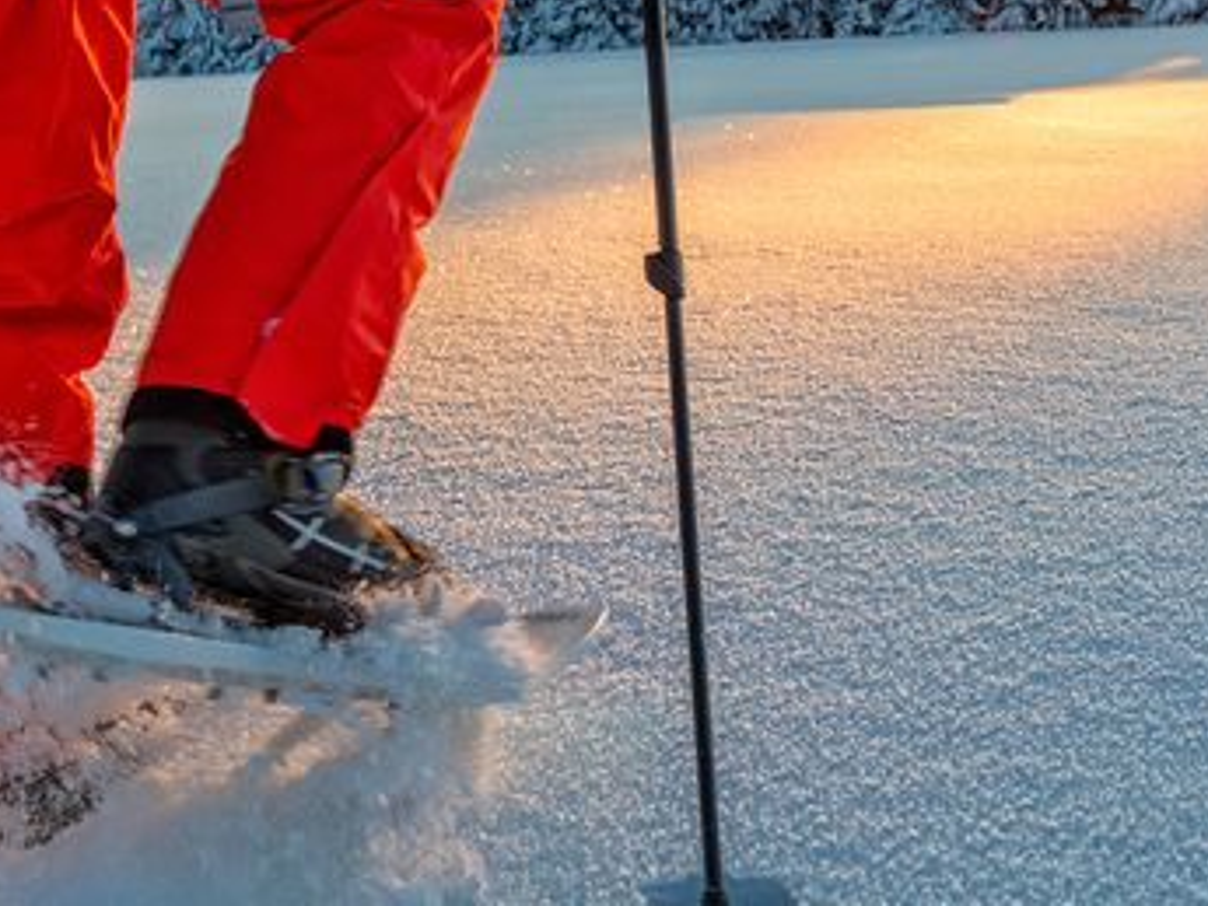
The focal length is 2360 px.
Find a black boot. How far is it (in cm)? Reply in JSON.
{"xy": [243, 515], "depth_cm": 192.5}
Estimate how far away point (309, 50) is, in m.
1.932
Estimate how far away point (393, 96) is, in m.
1.930
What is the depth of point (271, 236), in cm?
192.9
